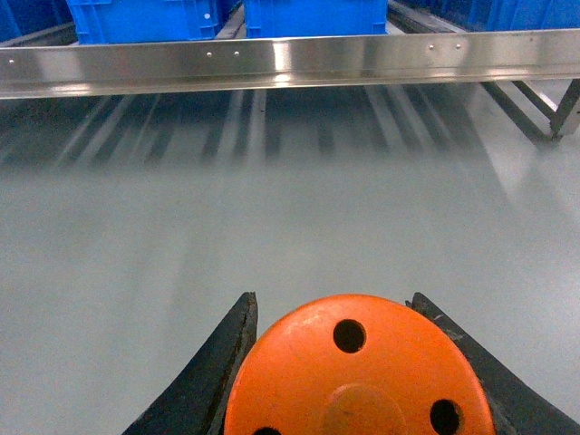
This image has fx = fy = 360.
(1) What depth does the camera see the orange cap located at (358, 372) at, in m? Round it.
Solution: From the viewpoint of this photo, the orange cap located at (358, 372) is 0.06 m away.
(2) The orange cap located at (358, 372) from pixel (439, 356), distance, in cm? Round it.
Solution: The direct distance between the orange cap located at (358, 372) and pixel (439, 356) works out to 2 cm.
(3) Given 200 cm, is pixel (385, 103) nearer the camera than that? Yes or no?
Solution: yes
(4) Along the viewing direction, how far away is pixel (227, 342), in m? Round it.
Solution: In camera coordinates, pixel (227, 342) has a depth of 0.08 m.
